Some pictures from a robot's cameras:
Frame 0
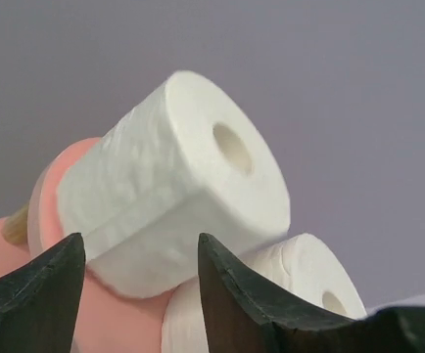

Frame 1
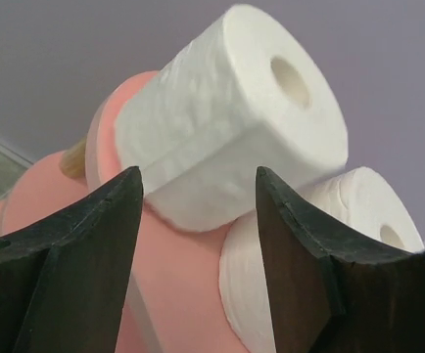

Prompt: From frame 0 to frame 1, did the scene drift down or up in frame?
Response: up

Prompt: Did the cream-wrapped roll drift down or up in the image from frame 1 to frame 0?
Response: down

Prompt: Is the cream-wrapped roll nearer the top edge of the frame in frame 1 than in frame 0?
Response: yes

